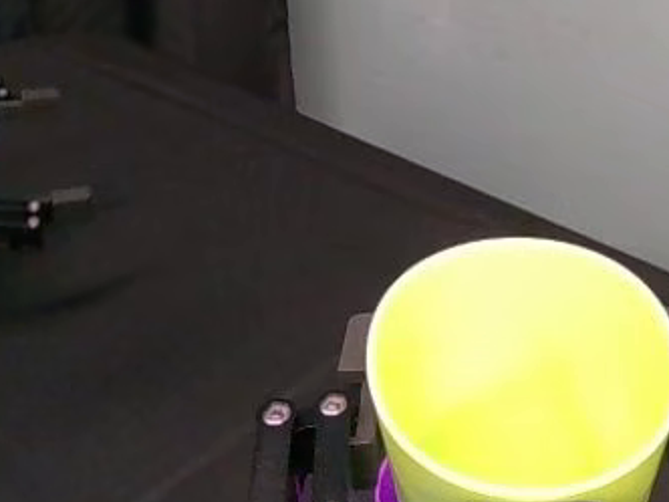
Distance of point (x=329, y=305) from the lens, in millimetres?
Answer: About 481 millimetres
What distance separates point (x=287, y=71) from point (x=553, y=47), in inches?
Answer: About 12.4 inches
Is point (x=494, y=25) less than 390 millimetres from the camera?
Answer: No
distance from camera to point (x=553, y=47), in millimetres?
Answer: About 786 millimetres
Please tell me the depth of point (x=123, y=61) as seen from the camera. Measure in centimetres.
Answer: About 81.2 centimetres
